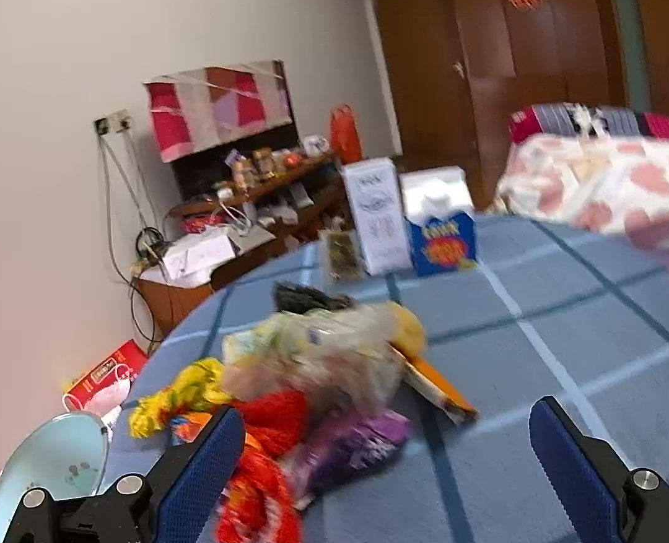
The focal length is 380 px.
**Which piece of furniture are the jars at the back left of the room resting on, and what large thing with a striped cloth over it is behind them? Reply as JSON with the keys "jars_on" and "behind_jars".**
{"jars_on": "wooden TV stand", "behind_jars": "television"}

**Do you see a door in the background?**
Yes, a brown one.

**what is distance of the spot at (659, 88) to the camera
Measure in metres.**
2.030

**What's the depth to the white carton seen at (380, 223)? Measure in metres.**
0.433

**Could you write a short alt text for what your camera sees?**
A gripper reaches over a blue checked surface holding a pile of colourful plastic bags and packets, with a cluttered TV stand behind.

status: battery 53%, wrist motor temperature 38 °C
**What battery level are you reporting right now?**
My battery is at 53%.

